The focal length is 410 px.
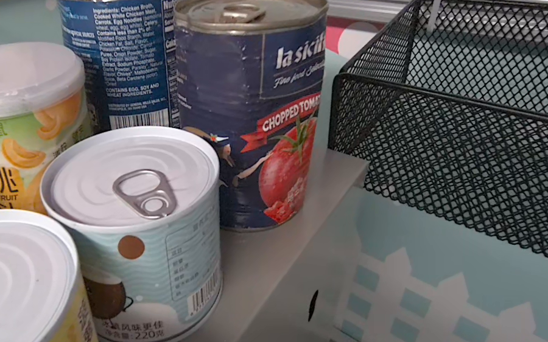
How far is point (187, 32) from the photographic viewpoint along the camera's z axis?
185 mm

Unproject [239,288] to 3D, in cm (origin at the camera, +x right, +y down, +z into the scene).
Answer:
(-1.8, 5.4, 20.0)

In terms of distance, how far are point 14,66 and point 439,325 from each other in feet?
1.77

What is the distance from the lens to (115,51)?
220 mm

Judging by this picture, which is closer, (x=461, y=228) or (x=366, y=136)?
(x=366, y=136)

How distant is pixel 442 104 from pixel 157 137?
0.535ft

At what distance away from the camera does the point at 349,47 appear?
47.7cm

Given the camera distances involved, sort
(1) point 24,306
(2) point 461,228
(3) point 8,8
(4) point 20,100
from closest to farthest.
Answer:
(1) point 24,306 < (4) point 20,100 < (2) point 461,228 < (3) point 8,8

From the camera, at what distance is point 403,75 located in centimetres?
41.4

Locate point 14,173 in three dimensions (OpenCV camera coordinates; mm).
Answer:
(-125, 1, 176)

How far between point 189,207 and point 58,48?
12.9 centimetres

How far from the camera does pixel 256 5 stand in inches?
7.87

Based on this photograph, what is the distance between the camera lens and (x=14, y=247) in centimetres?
12.4

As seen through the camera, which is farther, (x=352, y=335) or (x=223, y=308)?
(x=352, y=335)

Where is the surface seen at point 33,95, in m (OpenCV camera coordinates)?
(-0.109, -0.033, 0.167)

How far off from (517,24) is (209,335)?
0.33m

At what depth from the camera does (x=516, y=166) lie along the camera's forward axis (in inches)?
10.20

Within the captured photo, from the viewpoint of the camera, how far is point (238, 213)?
0.23m

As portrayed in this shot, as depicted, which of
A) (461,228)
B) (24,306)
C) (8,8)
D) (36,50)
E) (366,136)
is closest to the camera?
(24,306)

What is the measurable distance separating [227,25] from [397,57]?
241mm

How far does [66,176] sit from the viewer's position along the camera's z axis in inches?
6.33

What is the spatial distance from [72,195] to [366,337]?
1.823ft
